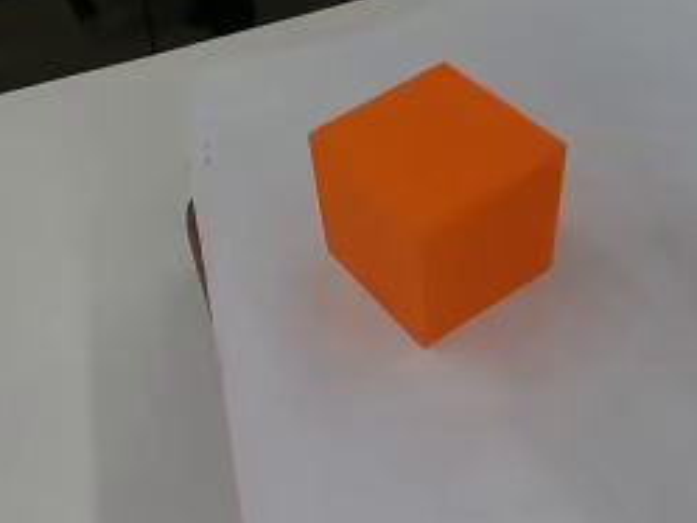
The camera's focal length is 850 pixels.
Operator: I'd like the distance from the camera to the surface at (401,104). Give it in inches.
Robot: 9 inches.
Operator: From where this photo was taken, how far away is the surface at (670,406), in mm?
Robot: Estimated at 226 millimetres.
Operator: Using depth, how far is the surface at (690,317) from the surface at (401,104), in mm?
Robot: Just about 100 millimetres.
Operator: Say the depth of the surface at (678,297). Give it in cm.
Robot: Somewhere near 25 centimetres.
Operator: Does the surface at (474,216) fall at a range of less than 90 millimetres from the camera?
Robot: No.
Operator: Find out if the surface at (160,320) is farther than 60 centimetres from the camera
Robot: No.
